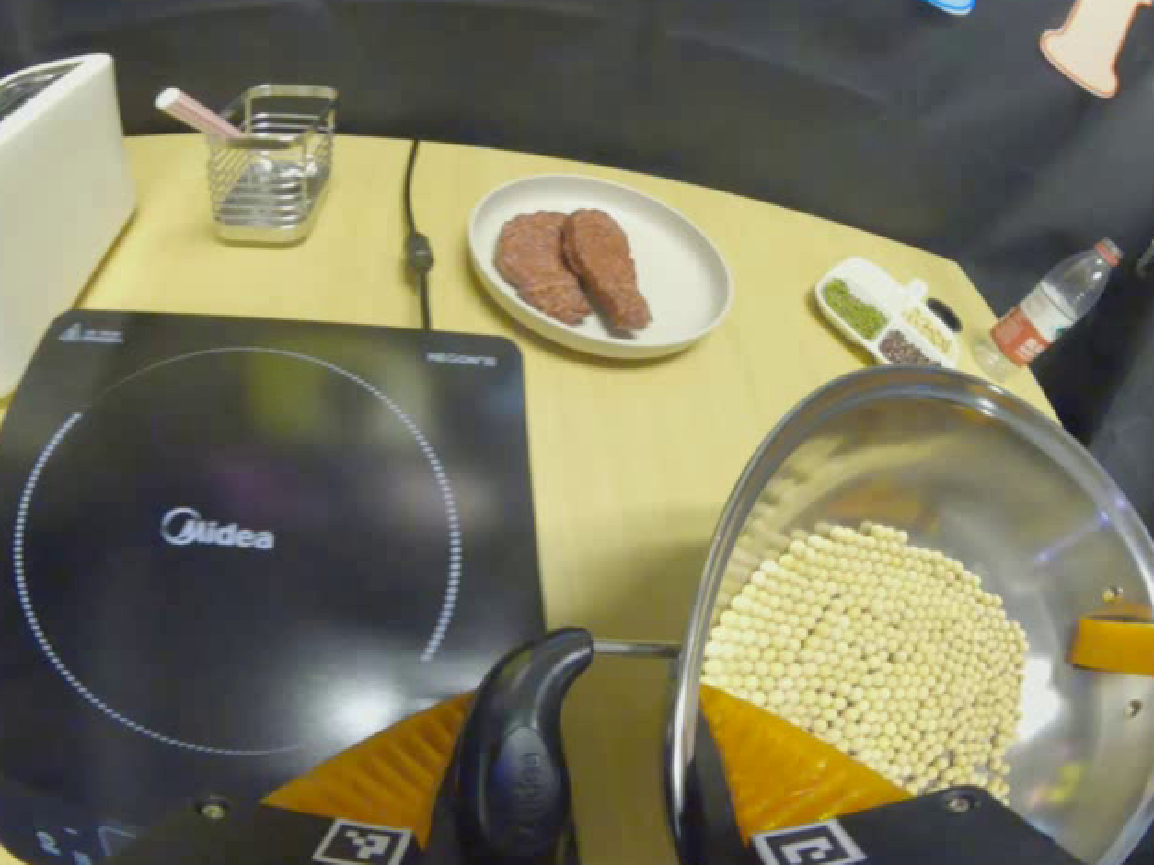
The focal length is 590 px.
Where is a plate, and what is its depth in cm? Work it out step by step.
Location: (678, 264)
Edges: (469, 235), (730, 300)
Span in the image = √((730 − 469)² + (300 − 235)²) = 269 px
Real span ≈ 21.9 cm
Distance from the camera = focal length × real span ÷ span in the image = 590 × 21.9 ÷ 269 = 48.0 cm
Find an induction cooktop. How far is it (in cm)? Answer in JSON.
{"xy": [245, 580], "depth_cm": 20.7}
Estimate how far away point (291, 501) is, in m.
0.236
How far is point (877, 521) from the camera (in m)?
0.223
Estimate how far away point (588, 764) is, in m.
0.232
